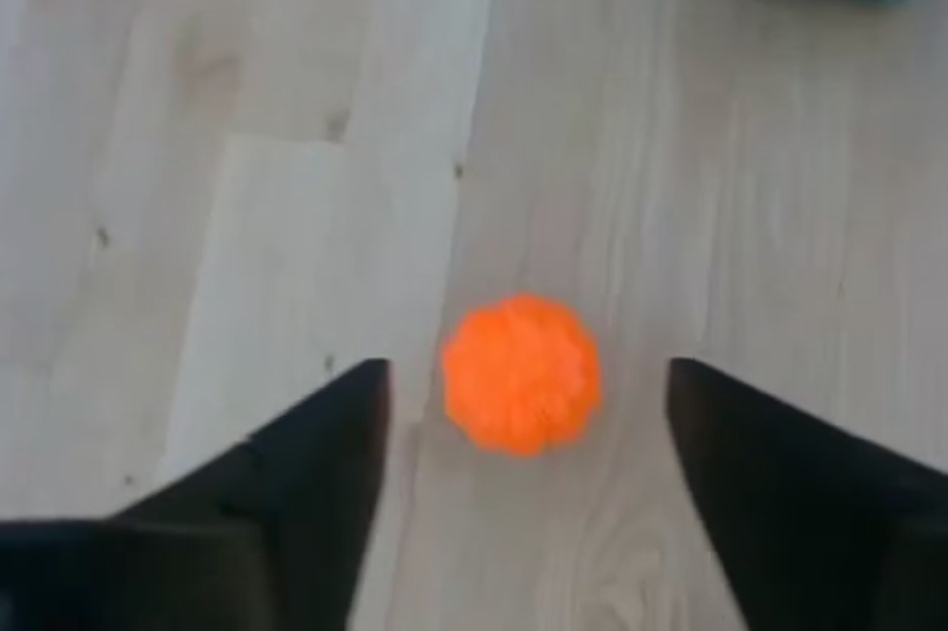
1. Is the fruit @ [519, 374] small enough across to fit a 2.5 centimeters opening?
No.
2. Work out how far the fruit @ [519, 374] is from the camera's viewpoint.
7.5 inches.
